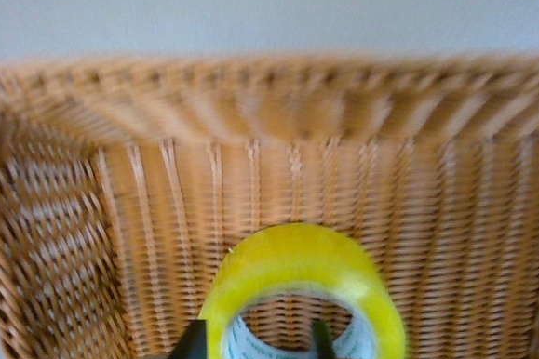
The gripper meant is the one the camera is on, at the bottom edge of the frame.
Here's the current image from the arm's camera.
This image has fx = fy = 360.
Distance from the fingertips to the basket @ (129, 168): 13.0cm.
